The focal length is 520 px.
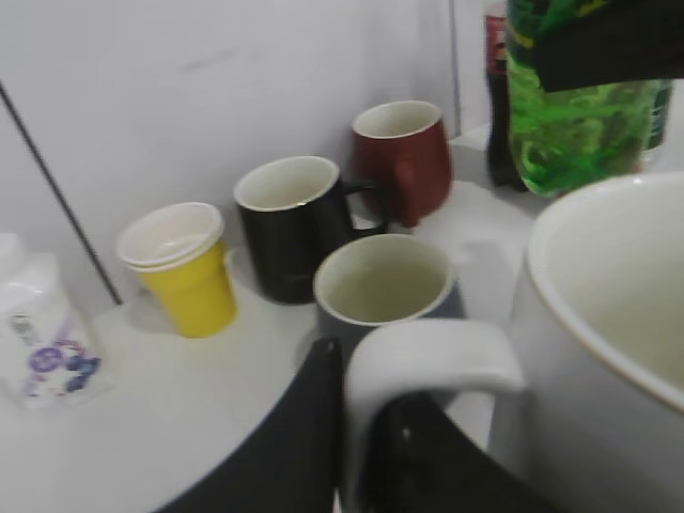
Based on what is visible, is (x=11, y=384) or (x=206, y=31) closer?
(x=11, y=384)

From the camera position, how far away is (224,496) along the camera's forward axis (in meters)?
0.064

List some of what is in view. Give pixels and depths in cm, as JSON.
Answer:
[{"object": "dark red mug", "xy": [404, 159], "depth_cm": 44.3}]

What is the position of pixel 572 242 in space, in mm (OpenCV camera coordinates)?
(48, 1, 110)

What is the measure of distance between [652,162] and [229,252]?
39.5cm

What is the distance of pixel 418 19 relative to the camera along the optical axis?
52.1cm

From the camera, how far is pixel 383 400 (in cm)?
8.9

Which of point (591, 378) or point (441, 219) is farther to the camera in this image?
point (441, 219)

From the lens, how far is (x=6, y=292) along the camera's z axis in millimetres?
319

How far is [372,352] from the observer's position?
0.094 meters

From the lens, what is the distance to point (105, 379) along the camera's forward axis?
0.371 meters

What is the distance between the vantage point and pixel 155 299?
1.489 ft

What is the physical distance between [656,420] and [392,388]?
0.038m

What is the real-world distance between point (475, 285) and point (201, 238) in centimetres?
20.4

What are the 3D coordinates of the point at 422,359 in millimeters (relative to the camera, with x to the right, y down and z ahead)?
(14, 21, 90)

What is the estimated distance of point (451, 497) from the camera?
2.48 inches

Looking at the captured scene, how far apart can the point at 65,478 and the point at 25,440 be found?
53 mm
